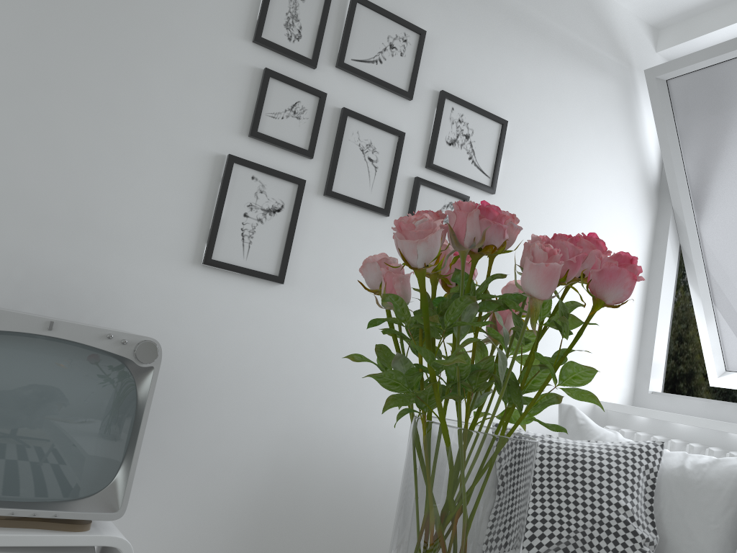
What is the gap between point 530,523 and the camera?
1.63 m

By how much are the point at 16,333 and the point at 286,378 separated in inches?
31.0

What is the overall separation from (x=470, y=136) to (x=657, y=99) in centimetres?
91

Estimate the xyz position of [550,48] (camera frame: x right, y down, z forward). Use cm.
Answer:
(68, -84, 236)

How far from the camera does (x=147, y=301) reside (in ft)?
5.31

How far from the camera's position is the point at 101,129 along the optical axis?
62.0 inches

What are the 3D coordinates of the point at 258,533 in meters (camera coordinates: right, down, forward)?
(-0.30, 0.70, 1.75)

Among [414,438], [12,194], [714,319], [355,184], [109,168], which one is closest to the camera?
[414,438]

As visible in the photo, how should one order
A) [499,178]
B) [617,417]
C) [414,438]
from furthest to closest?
[617,417], [499,178], [414,438]

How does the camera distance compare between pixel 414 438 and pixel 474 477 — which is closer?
pixel 474 477

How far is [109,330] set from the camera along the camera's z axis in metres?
1.20

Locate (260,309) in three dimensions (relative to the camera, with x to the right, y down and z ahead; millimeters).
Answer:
(-298, 91, 1768)

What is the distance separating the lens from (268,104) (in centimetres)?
179

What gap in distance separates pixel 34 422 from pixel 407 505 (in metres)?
0.74

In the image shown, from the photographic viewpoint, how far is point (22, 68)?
1492 mm

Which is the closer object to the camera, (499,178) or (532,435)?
(532,435)

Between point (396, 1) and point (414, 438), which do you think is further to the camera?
point (396, 1)

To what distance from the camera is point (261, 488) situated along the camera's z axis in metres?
1.75

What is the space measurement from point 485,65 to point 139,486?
1.70m

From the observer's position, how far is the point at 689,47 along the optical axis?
2.60 meters

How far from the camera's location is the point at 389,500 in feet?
6.42

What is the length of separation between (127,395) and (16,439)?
0.65 ft

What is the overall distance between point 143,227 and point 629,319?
73.9 inches
